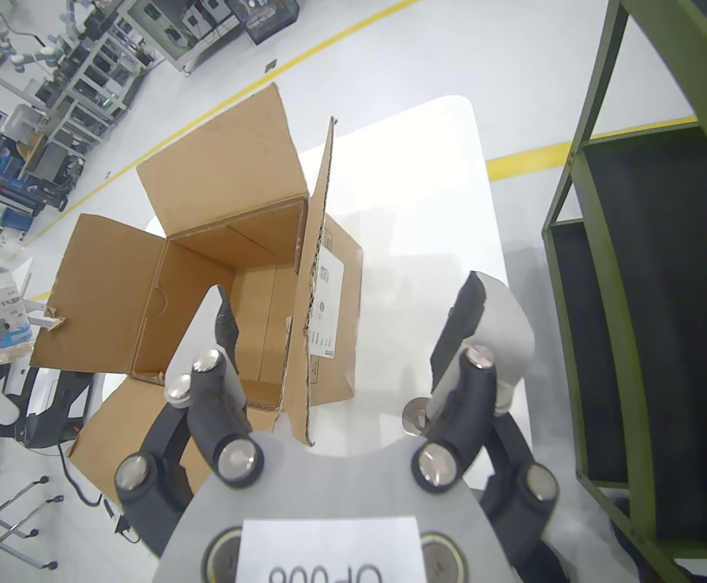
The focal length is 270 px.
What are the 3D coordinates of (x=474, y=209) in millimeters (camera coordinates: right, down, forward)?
(191, -104, 374)

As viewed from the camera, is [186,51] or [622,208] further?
[186,51]

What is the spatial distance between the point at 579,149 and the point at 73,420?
2869 mm

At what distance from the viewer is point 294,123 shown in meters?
1.696

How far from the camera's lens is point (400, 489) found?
0.052 m

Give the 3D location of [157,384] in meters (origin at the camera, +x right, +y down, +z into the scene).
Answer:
(-0.241, 0.135, 0.340)

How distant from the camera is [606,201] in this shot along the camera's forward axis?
0.438m

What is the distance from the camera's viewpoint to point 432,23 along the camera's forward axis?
1.398 metres

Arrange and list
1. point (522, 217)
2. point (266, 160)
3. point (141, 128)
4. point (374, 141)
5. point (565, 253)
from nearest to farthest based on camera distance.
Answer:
point (266, 160), point (374, 141), point (565, 253), point (522, 217), point (141, 128)

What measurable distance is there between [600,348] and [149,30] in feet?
14.405

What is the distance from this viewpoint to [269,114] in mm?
288

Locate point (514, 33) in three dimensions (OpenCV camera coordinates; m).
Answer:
(0.832, -1.185, 1.135)

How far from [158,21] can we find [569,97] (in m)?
3.828

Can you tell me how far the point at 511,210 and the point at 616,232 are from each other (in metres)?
0.526

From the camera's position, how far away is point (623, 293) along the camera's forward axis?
1.232ft

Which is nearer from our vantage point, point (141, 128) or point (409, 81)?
point (409, 81)

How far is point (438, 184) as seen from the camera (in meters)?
0.411

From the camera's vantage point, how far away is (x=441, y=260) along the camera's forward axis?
1.236 feet

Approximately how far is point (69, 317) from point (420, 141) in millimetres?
599

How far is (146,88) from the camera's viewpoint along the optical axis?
147.50 inches

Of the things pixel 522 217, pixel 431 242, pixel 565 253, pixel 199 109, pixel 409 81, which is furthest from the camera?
pixel 199 109

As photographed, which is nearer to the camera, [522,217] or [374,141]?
[374,141]

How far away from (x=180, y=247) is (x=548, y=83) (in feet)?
4.828
